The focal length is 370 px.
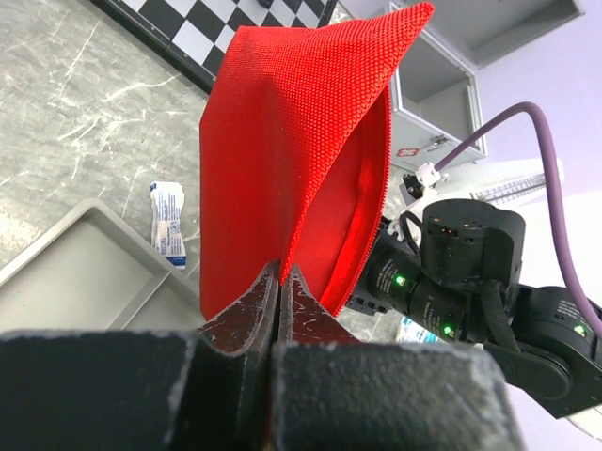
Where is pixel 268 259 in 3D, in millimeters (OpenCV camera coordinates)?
(-12, 13, 147)

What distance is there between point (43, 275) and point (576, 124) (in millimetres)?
894

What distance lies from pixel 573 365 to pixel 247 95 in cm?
26.7

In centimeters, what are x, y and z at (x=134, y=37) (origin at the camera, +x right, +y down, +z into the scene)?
(-16.4, -19.0, 36.3)

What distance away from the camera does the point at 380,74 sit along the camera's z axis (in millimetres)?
111

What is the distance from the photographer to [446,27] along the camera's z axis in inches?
23.15

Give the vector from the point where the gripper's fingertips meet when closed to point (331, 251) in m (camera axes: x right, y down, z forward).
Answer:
(0.022, -0.006, 0.041)

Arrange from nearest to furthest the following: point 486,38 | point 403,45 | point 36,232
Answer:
1. point 403,45
2. point 36,232
3. point 486,38

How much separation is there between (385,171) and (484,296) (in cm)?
16.2

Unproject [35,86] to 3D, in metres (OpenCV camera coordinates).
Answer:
(-0.217, -0.116, 0.299)

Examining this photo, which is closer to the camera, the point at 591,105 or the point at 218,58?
the point at 218,58

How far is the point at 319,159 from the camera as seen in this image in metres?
0.11

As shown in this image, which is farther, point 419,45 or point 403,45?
point 419,45

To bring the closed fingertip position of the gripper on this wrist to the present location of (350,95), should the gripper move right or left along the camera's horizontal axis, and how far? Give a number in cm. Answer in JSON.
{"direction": "right", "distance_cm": 2.2}

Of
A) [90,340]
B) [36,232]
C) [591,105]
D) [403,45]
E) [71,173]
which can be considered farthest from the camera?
[591,105]

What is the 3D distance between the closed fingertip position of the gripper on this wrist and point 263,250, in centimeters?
1.2

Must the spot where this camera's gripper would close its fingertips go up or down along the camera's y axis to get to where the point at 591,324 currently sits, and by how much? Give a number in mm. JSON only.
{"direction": "down", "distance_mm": 48}

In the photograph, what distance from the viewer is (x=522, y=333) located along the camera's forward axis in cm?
26.3

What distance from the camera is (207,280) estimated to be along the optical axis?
192 millimetres

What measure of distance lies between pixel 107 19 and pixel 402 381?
1.399 feet

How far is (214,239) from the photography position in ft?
0.59

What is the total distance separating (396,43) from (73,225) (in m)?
0.29

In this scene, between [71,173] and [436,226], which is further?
[71,173]

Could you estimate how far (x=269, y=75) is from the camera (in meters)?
0.14

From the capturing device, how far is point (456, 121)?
0.65 meters

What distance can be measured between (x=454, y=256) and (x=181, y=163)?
0.27 metres

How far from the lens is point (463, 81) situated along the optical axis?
64.3 centimetres
